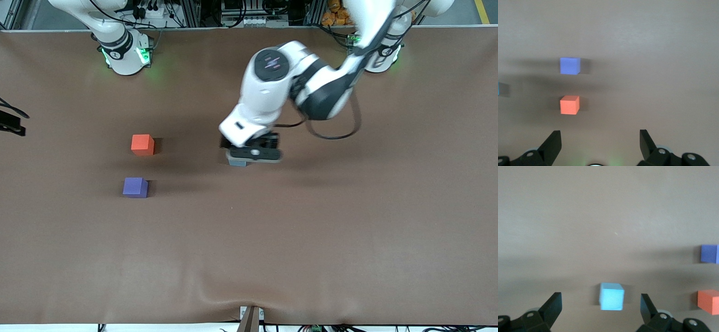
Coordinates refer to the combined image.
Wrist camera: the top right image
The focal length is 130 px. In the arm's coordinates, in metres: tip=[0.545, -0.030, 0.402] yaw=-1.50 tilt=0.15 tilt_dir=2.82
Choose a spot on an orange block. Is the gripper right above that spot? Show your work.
Orange block: pixel (569, 105)
Where the gripper would land: (611, 73)
Gap right in the picture ≈ -0.167 m
Gap up in the picture ≈ -0.118 m
Picture right, in the arm's axes = (cos(yaw), sin(yaw)) = (cos(-1.50), sin(-1.50)) = (0.071, -0.997)
Picture up, in the arm's axes = (-sin(yaw), cos(yaw)) = (0.997, 0.071)
Move = gap right × picture right + gap up × picture up = -0.167 × (0.071, -0.997) + (-0.118) × (0.997, 0.071) = (-0.130, 0.158) m
New position = tip + move = (0.545, -0.030) + (-0.130, 0.158) = (0.415, 0.128) m
Distance to move = √((-0.130)² + 0.158²) = 0.205 m
Lined up (within 0.02 m)? 0.205 ≥ 0.02, so no
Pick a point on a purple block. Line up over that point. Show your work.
Purple block: pixel (570, 65)
Where the gripper would land: (611, 73)
Gap right in the picture ≈ -0.149 m
Gap up in the picture ≈ 0.040 m
Picture right, in the arm's axes = (cos(yaw), sin(yaw)) = (cos(-1.50), sin(-1.50)) = (0.071, -0.997)
Picture up, in the arm's axes = (-sin(yaw), cos(yaw)) = (0.997, 0.071)
Move = gap right × picture right + gap up × picture up = -0.149 × (0.071, -0.997) + 0.040 × (0.997, 0.071) = (0.029, 0.151) m
New position = tip + move = (0.545, -0.030) + (0.029, 0.151) = (0.574, 0.121) m
Distance to move = √(0.029² + 0.151²) = 0.154 m
Lined up to begin with (within 0.02 m)? 0.154 ≥ 0.02, so no
